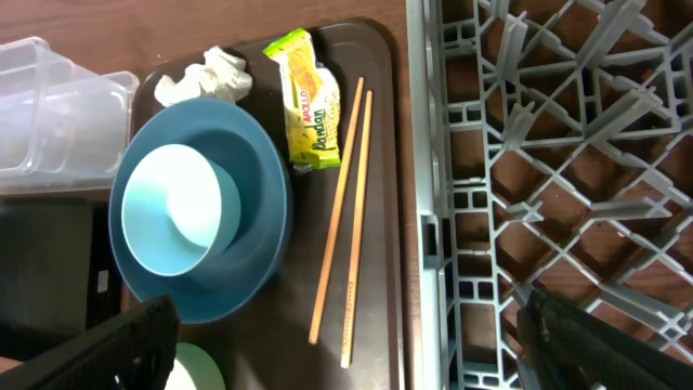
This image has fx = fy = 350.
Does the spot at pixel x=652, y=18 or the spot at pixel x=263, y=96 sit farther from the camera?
spot at pixel x=263, y=96
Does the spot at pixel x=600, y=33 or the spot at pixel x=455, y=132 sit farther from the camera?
spot at pixel x=455, y=132
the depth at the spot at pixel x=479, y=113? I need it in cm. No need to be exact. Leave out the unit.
27
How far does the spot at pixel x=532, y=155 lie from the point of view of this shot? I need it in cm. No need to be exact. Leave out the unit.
26
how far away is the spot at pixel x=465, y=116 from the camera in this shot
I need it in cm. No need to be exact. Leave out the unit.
27
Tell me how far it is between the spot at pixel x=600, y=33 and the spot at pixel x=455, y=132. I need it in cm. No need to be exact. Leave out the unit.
11
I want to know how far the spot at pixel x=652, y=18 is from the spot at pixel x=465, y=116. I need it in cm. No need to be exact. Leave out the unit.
14
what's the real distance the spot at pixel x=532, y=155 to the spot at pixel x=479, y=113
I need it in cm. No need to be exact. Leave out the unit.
5
